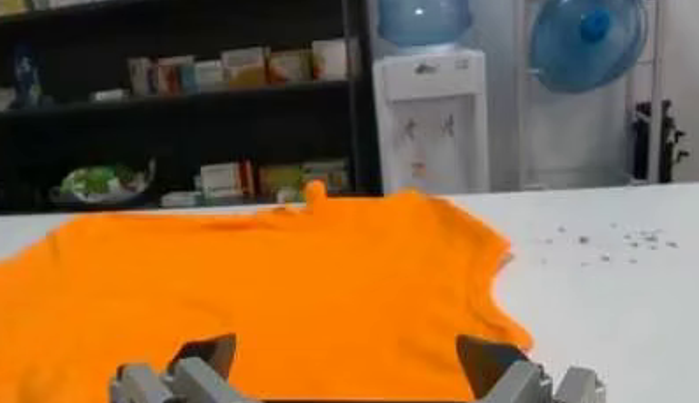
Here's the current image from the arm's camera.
State how much farther from the camera the spot at x=22, y=187 is than the spot at x=414, y=164.
(a) 0.2 meters
(b) 0.5 meters
(c) 0.1 meters
b
Where along the depth axis is the spot at x=502, y=326, counting from the camera?
(a) 0.6 meters
(b) 0.9 meters
(c) 0.3 meters
(d) 0.4 meters
d
Report the point-to-point distance between the orange T-shirt at x=263, y=307 and the spot at x=502, y=326.
(a) 0.1 meters
(b) 0.2 meters
b
How much farther from the camera is the spot at x=645, y=134 than the orange T-shirt at x=263, y=307?
(a) 0.5 meters
(b) 2.3 meters
(c) 0.8 meters
(d) 1.4 meters
d
Any idea how far the spot at x=22, y=187 is from the spot at x=536, y=132?
(a) 1.9 meters
(b) 1.1 meters
(c) 3.1 meters
(d) 0.7 meters
a
From where this photo was taken, how far away is the spot at x=627, y=104?
(a) 1.8 meters
(b) 3.2 meters
a
What's the 3D distance the spot at x=627, y=104 to the spot at x=645, y=134? A rough figure will do.
0.1 meters
